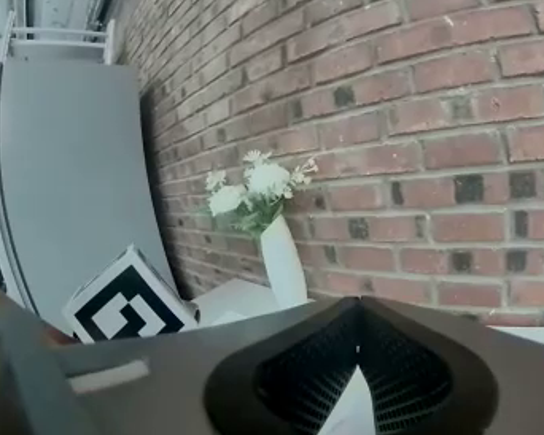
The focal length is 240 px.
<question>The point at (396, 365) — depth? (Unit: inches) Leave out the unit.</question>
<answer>2.8</answer>
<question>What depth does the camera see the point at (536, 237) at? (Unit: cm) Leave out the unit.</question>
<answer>19.8</answer>
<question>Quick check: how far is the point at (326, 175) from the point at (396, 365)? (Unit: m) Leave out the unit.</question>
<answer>0.381</answer>
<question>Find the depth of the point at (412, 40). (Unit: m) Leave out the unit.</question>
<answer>0.249</answer>
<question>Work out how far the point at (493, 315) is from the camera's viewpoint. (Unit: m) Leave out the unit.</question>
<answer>0.269</answer>
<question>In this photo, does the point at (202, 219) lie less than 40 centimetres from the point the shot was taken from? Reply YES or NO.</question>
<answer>NO</answer>
